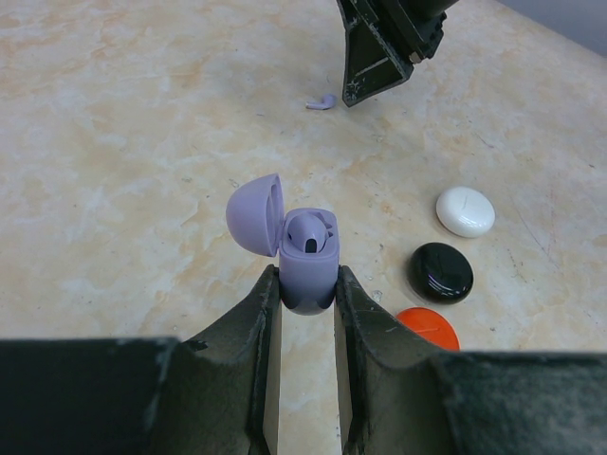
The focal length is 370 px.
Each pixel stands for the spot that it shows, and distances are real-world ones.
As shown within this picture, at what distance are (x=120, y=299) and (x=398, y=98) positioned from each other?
13.50 inches

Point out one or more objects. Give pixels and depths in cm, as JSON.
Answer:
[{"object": "lilac charging case", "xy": [307, 262], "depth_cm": 11.5}]

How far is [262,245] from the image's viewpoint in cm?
11.9

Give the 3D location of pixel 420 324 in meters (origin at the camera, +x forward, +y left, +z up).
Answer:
(0.243, -0.074, -0.064)

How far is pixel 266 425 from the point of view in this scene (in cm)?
9.3

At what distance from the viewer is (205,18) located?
44.1 cm

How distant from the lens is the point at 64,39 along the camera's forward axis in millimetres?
375

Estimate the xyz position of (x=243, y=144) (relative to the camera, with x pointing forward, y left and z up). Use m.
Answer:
(0.335, 0.059, 0.076)

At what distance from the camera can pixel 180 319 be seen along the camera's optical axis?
23.9 cm

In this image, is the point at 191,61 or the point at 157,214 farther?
the point at 191,61

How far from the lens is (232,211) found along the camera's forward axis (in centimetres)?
12.0

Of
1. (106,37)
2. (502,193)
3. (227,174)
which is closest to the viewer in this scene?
(227,174)

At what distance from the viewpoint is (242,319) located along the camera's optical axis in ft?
0.30

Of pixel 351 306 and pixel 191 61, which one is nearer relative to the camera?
pixel 351 306

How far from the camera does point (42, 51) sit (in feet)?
1.18

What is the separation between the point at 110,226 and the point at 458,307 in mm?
264

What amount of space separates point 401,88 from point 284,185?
0.688ft

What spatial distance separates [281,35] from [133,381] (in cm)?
48.3
